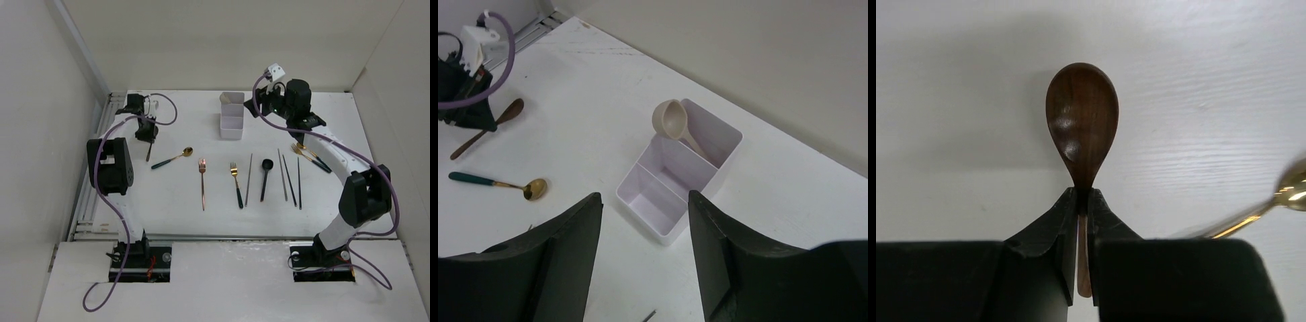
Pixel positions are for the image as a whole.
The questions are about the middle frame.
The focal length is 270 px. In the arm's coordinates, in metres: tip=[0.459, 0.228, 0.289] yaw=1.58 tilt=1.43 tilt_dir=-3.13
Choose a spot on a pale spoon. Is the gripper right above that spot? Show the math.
Pale spoon: at (670, 119)
Where the gripper would land: (660, 274)
Gap right in the picture: about 0.019 m
Gap up in the picture: about 0.150 m
Picture right, in the arm's axes = (cos(yaw), sin(yaw)) = (cos(1.58), sin(1.58)) = (-0.009, 1.000)
Picture up, in the arm's axes = (-sin(yaw), cos(yaw)) = (-1.000, -0.009)
Move = gap right * picture right + gap up * picture up = 0.019 * (-0.009, 1.000) + 0.150 * (-1.000, -0.009) = (-0.150, 0.018) m
Target = tip + move = (0.459, 0.228) + (-0.150, 0.018) = (0.309, 0.246) m
Length of the move = sqrt((-0.150)^2 + 0.018^2) = 0.151 m
Lined up (within 0.02 m)? 0.151 >= 0.02, so no
